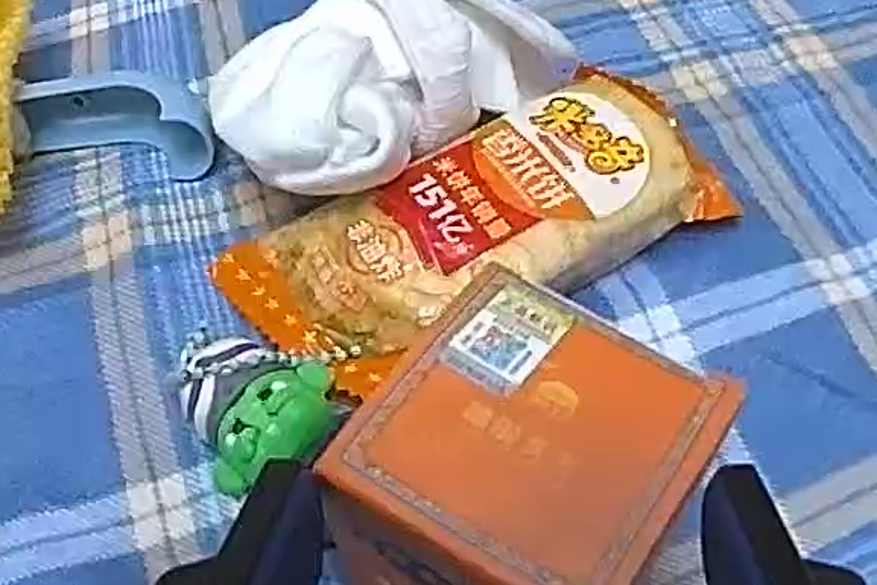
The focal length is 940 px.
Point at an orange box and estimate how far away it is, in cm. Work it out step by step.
Pixel: (529, 456)
Endpoints: (375, 392), (651, 552)
Apparent size = sqrt((651 - 375)**2 + (552 - 392)**2) = 319 px
Physical size ~ 4.2 cm
Depth = focal length * physical size / apparent size = 940 * 4.2 / 319 = 12.4 cm
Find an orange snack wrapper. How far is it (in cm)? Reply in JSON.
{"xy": [563, 189], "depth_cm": 18.7}
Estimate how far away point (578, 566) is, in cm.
11.1
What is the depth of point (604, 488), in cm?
11.7
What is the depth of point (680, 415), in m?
0.12
